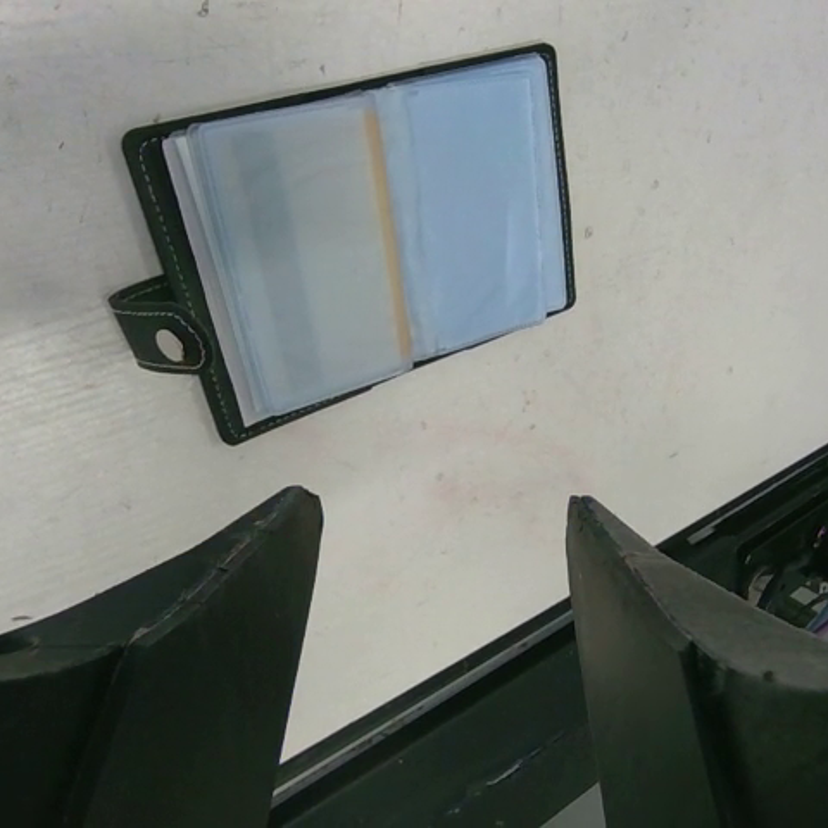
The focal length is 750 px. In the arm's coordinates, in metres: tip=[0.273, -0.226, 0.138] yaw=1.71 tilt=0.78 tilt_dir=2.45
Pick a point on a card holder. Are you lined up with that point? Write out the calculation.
Card holder: at (359, 206)
Where the gripper would land if it went straight down: (229, 357)
Offset right in the image ≈ 0.048 m
Offset up in the image ≈ 0.045 m
Image right, in the arm's axes = (cos(yaw), sin(yaw)) = (cos(1.71), sin(1.71)) = (-0.139, 0.990)
Image up, in the arm's axes = (-sin(yaw), cos(yaw)) = (-0.990, -0.139)
Move = offset right × image right + offset up × image up = 0.048 × (-0.139, 0.990) + 0.045 × (-0.990, -0.139) = (-0.051, 0.041) m
Goal = tip + move = (0.273, -0.226) + (-0.051, 0.041) = (0.222, -0.185) m
Distance to move = √((-0.051)² + 0.041²) = 0.065 m
Lined up (within 0.02 m)? 0.065 ≥ 0.02, so no
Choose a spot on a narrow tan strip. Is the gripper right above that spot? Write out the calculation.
Narrow tan strip: at (375, 130)
Where the gripper would land if it went straight down: (229, 357)
Offset right in the image ≈ 0.054 m
Offset up in the image ≈ 0.068 m
Image right, in the arm's axes = (cos(yaw), sin(yaw)) = (cos(1.71), sin(1.71)) = (-0.139, 0.990)
Image up, in the arm's axes = (-sin(yaw), cos(yaw)) = (-0.990, -0.139)
Move = offset right × image right + offset up × image up = 0.054 × (-0.139, 0.990) + 0.068 × (-0.990, -0.139) = (-0.075, 0.044) m
Goal = tip + move = (0.273, -0.226) + (-0.075, 0.044) = (0.198, -0.182) m
Distance to move = √((-0.075)² + 0.044²) = 0.087 m
Lined up (within 0.02 m)? 0.087 ≥ 0.02, so no
